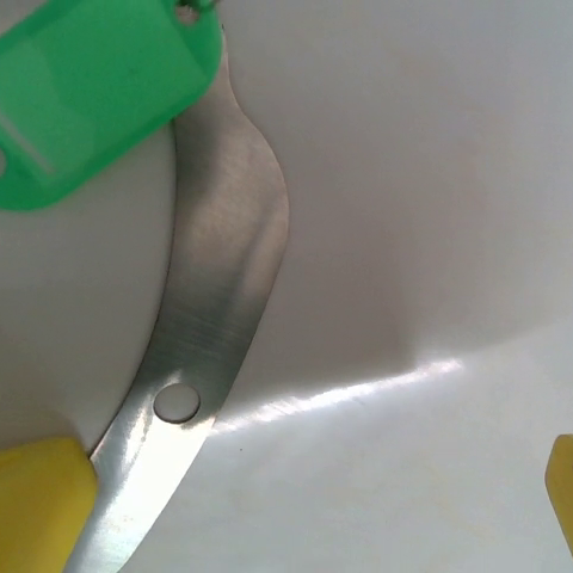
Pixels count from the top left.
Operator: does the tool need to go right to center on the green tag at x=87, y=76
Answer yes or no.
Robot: No
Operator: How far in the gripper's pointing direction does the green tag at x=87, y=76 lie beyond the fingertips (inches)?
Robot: 0.3 in
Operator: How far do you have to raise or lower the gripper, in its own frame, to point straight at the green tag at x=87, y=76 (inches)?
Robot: Up 2.8 in
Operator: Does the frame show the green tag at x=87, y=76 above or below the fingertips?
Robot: Above
